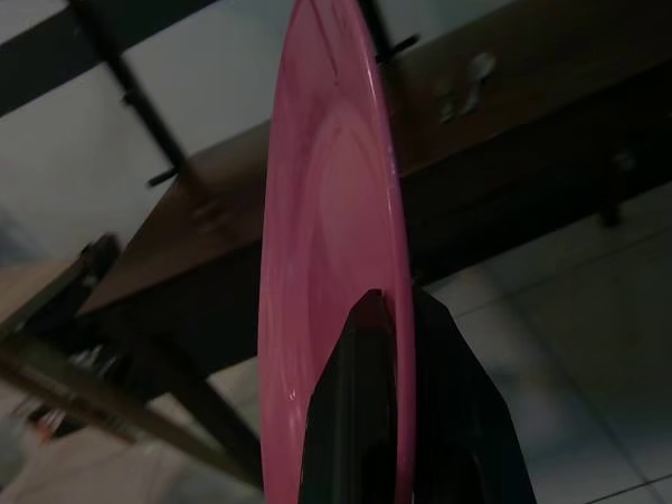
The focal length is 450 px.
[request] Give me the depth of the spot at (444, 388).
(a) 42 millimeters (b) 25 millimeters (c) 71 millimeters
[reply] (c)
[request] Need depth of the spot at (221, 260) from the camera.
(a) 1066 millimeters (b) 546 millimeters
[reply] (b)
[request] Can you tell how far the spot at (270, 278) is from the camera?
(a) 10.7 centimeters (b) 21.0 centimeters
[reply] (b)
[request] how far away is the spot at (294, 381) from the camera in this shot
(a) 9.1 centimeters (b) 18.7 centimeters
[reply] (b)
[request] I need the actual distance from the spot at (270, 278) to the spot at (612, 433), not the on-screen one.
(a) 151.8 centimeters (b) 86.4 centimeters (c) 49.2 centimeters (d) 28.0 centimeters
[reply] (b)
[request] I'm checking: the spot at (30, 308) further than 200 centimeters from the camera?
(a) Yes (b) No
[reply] (b)
